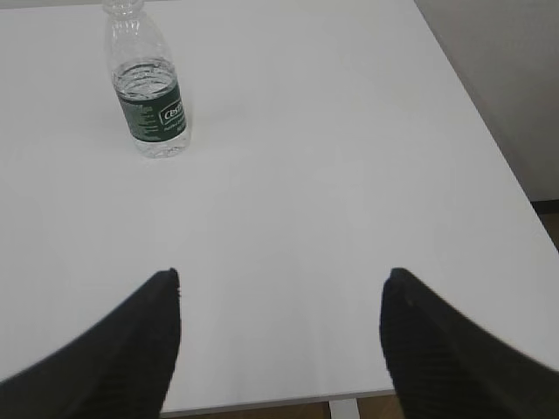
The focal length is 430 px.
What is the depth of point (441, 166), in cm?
45.1
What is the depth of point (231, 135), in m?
0.484
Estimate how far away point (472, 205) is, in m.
0.418
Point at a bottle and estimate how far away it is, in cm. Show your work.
Position in the image: (136, 50)
Endpoints: (113, 84), (173, 68)
Size in pixels = sqrt((173 - 113)^2 + (84 - 68)^2) = 62 px
True size ≈ 5.7 cm
Distance = focal length * true size / size in pixels = 430 * 5.7 / 62 = 39.5 cm
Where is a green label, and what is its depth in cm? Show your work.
Position in the image: (155, 120)
Endpoints: (126, 120), (183, 109)
Size in pixels = sqrt((183 - 126)^2 + (120 - 109)^2) = 58 px
True size ≈ 5.6 cm
Distance = focal length * true size / size in pixels = 430 * 5.6 / 58 = 41.5 cm
